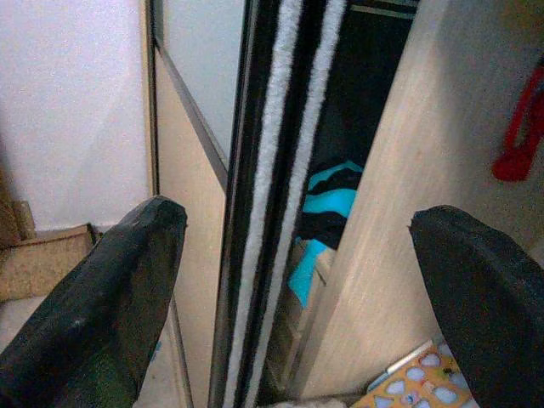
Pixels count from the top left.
[request] how much further is the spot at (394, 348) than the spot at (362, 197) from the cam
Give it in centimetres.
[reply] 18.9 centimeters
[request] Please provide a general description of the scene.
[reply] The photo shows what appears to be a wardrobe with sliding doors, with a dark gap through which turquoise and black fabric is visible. Two dark gripper fingers extend in from the left and right sides. A red item is at the upper right, a colourful patterned item lies at the lower right, and a brown, cardboard-like object is at the left.
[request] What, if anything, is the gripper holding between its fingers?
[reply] Nothing; it appears empty.
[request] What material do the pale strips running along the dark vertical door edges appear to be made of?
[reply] A fuzzy, fibrous, brush-like material.
[request] For the spot located at (416, 383) and the spot at (165, 343), whose distance to the camera is larger?
[reply] the spot at (165, 343)
[request] How far from the spot at (394, 348) is the spot located at (416, 383)? Give it in centimetres.
[reply] 5.6 centimeters
